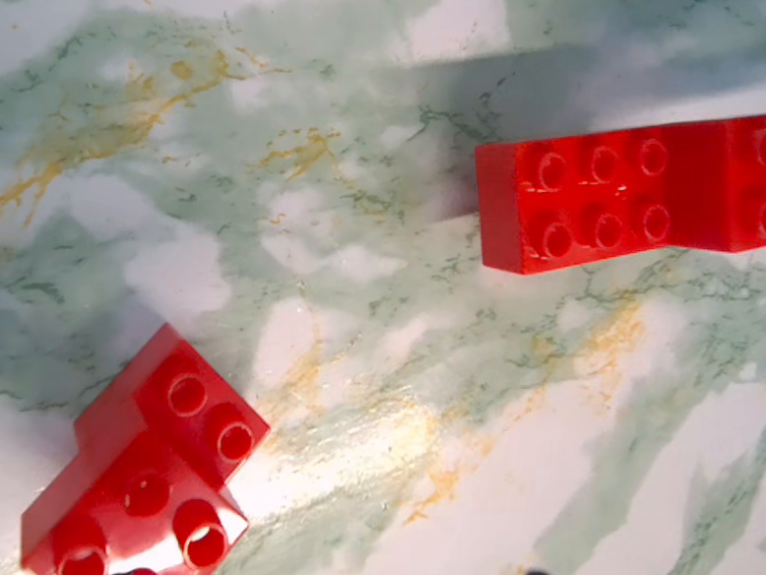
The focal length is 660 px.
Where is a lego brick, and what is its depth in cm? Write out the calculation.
Pixel: (569, 194)
Edge pixels: (480, 212), (664, 192)
Span in the image = sqrt((664 - 480)**2 + (212 - 192)**2) = 185 px
Actual span ~ 4.9 cm
Depth = focal length * actual span / span in the image = 660 * 4.9 / 185 = 17.5 cm
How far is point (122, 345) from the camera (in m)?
0.16
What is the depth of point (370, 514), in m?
0.20
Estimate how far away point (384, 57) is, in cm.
18.9
